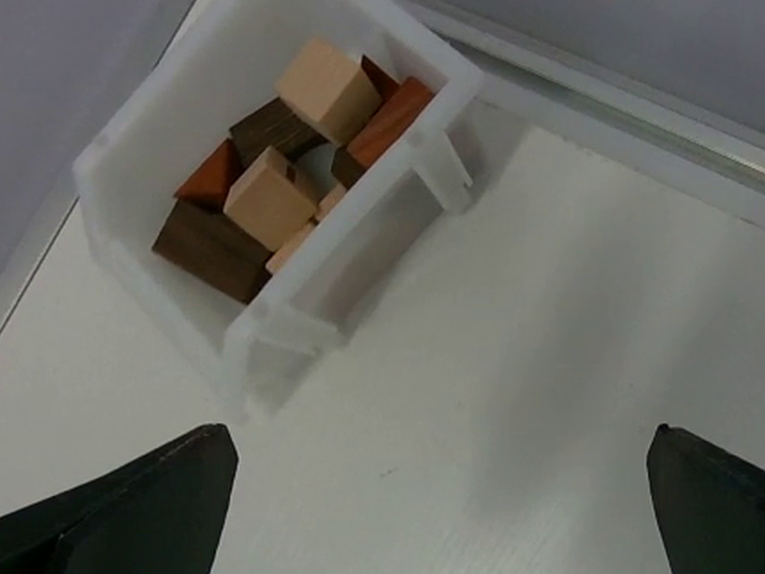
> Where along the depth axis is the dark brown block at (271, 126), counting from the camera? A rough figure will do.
0.34 meters.
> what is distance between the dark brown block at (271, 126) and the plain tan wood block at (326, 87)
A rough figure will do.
0.05 meters.
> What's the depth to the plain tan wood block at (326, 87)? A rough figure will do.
0.30 meters.
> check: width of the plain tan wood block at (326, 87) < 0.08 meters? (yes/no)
Yes.
